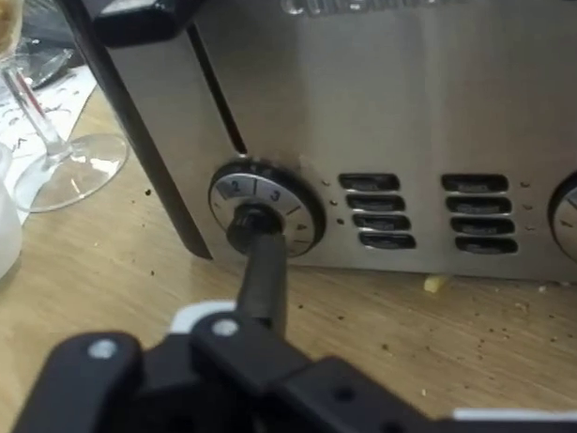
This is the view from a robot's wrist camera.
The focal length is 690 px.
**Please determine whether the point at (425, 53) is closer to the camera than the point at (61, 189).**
yes

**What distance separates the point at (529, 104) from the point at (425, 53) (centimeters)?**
about 3.6cm

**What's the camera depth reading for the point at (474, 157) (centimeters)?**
about 23.1cm

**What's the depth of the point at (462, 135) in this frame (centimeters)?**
about 22.7cm

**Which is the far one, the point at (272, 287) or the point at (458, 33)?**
the point at (458, 33)

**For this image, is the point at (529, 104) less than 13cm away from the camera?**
no

